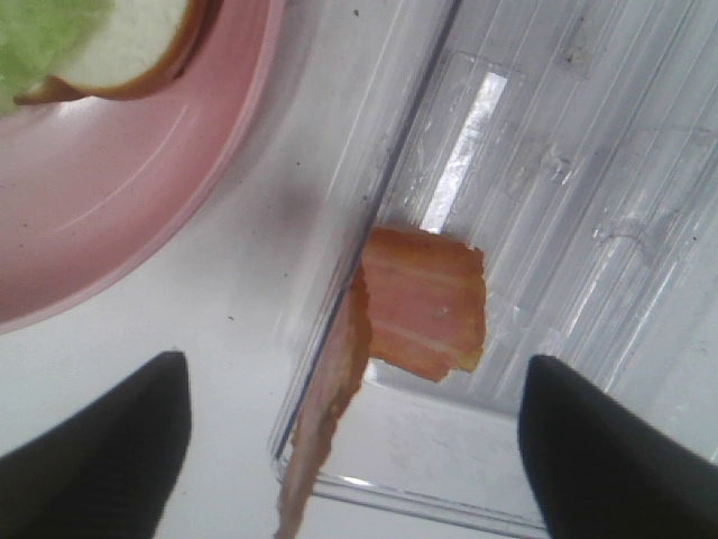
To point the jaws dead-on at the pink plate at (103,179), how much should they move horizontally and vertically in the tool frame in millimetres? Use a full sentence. The lateral and vertical move bringing the gripper in line with the pink plate at (103,179) is 70 mm to the left and 34 mm up.
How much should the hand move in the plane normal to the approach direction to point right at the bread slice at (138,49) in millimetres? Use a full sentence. To aim the arm at the bread slice at (138,49), jog it 51 mm to the left and 69 mm up.
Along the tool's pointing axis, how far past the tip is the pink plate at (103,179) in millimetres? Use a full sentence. In the pointing direction, the distance still to close between the jaws and the pink plate at (103,179) is 54 mm.
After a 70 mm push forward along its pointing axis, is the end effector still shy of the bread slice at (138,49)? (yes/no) No
